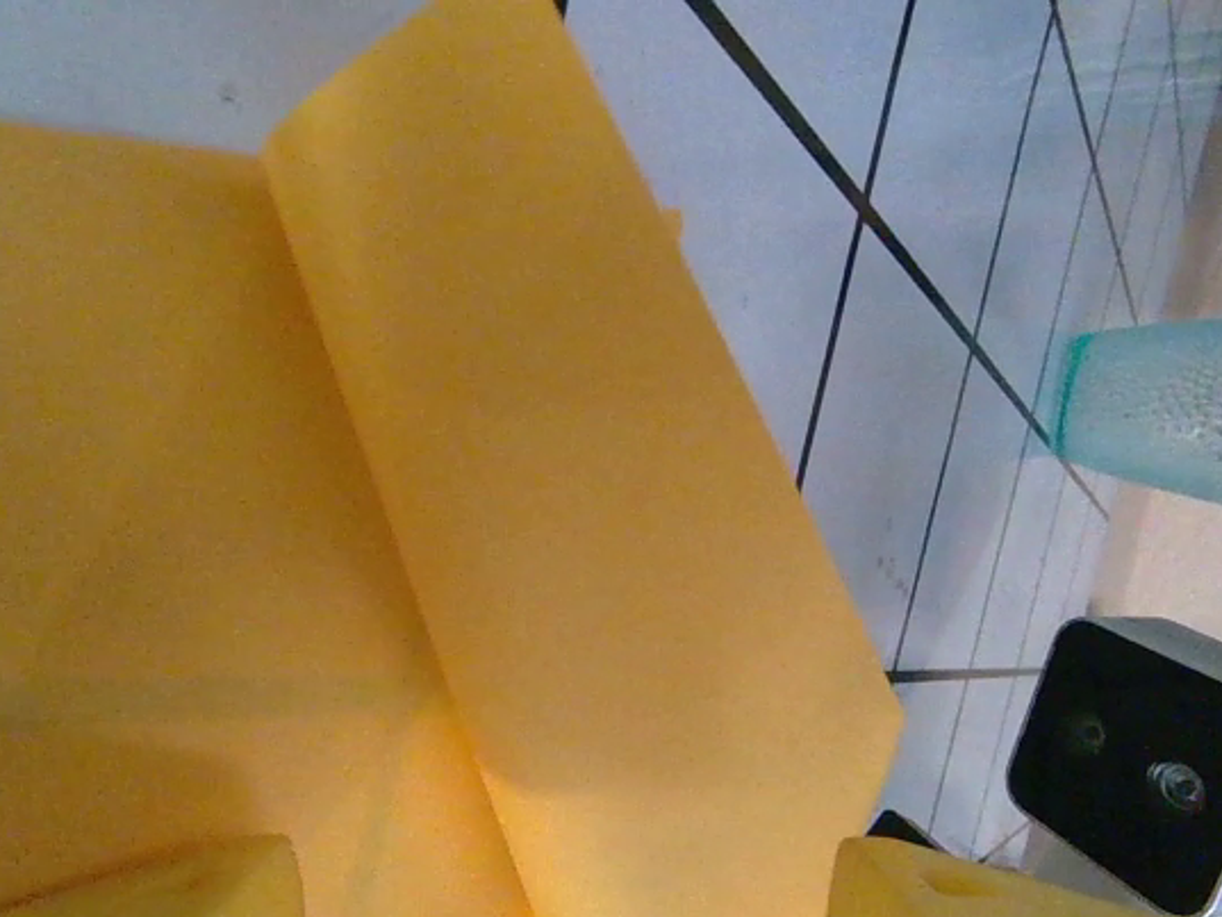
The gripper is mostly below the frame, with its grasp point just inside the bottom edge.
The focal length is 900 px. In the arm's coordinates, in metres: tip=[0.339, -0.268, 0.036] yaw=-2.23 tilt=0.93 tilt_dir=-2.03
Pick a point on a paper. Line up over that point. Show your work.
Paper: at (574, 567)
Spot straight below the gripper: (387, 793)
Error right in the picture ~ 0.005 m
Error up in the picture ~ 0.032 m
Picture right, in the arm's axes = (cos(yaw), sin(yaw)) = (cos(-2.23), sin(-2.23)) = (-0.612, -0.790)
Picture up, in the arm's axes = (-sin(yaw), cos(yaw)) = (0.790, -0.612)
Move = error right * picture right + error up * picture up = 0.005 * (-0.612, -0.790) + 0.032 * (0.790, -0.612) = (0.022, -0.024) m
Goal = tip + move = (0.339, -0.268) + (0.022, -0.024) = (0.361, -0.292) m
Distance to move = sqrt(0.022**2 + (-0.024)**2) = 0.033 m
Lined up to begin with (within 0.02 m)? 0.033 >= 0.02, so no
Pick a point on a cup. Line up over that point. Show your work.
Cup: at (1179, 410)
Spot straight below the gripper: (387, 793)
Error right in the picture ~ 0.345 m
Error up in the picture ~ 0.010 m
Picture right, in the arm's axes = (cos(yaw), sin(yaw)) = (cos(-2.23), sin(-2.23)) = (-0.612, -0.790)
Picture up, in the arm's axes = (-sin(yaw), cos(yaw)) = (0.790, -0.612)
Move = error right * picture right + error up * picture up = 0.345 * (-0.612, -0.790) + 0.010 * (0.790, -0.612) = (-0.203, -0.279) m
Goal = tip + move = (0.339, -0.268) + (-0.203, -0.279) = (0.136, -0.547) m
Distance to move = sqrt((-0.203)**2 + (-0.279)**2) = 0.345 m
Lined up to begin with (within 0.02 m)? 0.345 >= 0.02, so no
